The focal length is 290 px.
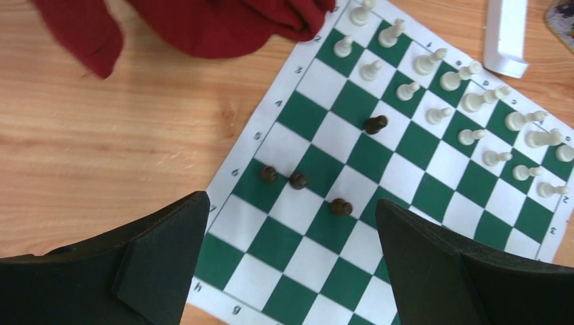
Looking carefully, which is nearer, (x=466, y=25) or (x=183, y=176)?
(x=183, y=176)

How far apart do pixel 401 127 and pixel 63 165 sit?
0.296 m

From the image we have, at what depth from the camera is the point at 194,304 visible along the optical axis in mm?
239

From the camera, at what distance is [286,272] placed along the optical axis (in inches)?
9.98

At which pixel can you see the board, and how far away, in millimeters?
(417, 145), 283 millimeters

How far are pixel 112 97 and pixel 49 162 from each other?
0.071 metres

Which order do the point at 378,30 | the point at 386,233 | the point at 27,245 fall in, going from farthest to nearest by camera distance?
the point at 378,30, the point at 27,245, the point at 386,233

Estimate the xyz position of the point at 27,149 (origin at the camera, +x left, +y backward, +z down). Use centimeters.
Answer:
(21.1, -22.9, -1.2)

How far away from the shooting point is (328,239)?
0.858ft

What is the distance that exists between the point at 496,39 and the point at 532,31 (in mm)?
70

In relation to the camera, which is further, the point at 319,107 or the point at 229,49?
the point at 319,107

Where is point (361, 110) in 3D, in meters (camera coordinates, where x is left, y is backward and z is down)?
(-0.066, -0.277, -0.052)

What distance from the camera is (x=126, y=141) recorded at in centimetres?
24.2

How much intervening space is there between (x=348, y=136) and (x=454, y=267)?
204 millimetres

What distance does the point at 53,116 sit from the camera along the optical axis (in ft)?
0.769

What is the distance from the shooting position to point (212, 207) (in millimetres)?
248

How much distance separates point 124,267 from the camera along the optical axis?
0.252ft

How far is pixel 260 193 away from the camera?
10.05 inches
